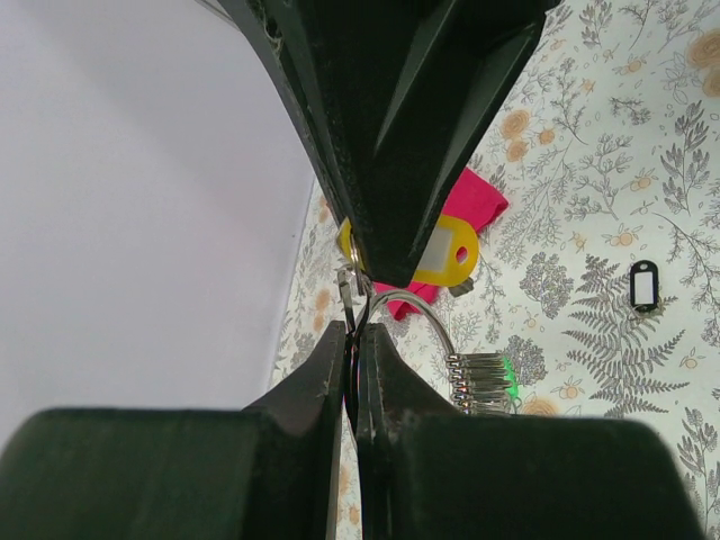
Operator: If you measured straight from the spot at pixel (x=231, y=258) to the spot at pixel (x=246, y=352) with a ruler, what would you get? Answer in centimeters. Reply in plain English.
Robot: Around 18.0 cm.
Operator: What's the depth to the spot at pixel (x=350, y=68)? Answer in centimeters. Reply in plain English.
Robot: It's roughly 10.4 cm from the lens.
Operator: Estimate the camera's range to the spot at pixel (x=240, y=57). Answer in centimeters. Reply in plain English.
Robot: Around 85.2 cm.
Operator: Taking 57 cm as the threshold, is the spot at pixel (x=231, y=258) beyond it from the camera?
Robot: yes
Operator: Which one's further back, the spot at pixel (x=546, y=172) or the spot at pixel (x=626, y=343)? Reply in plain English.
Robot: The spot at pixel (x=546, y=172) is farther.
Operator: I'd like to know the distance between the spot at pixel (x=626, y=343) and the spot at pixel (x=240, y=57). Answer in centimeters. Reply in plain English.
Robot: Roughly 82.4 cm.
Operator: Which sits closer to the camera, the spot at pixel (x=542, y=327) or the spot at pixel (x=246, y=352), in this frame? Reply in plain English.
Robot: That would be the spot at pixel (x=542, y=327).
